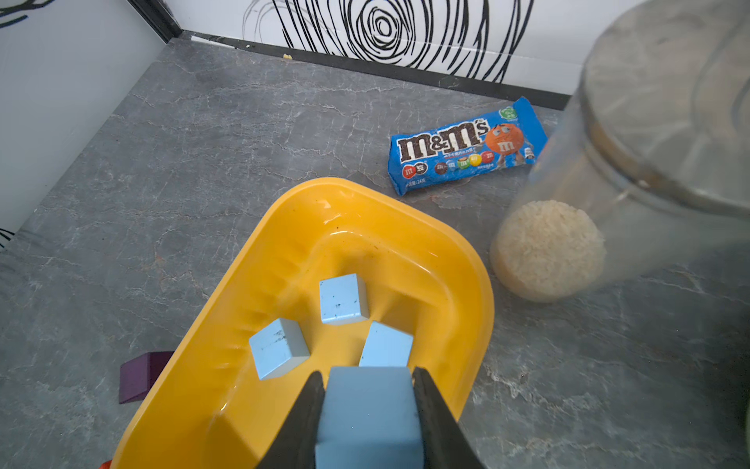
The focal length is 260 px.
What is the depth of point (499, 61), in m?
0.28
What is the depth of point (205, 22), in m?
0.44
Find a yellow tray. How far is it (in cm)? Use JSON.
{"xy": [209, 416], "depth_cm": 20.9}
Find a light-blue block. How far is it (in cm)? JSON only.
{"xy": [277, 344], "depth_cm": 19.3}
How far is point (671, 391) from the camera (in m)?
0.16
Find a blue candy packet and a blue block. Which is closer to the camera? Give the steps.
Blue candy packet: pixel (501, 140), depth ≈ 22.6 cm
Blue block: pixel (342, 290), depth ≈ 19.4 cm
Depths: 19.4 < 22.6
Answer: blue block
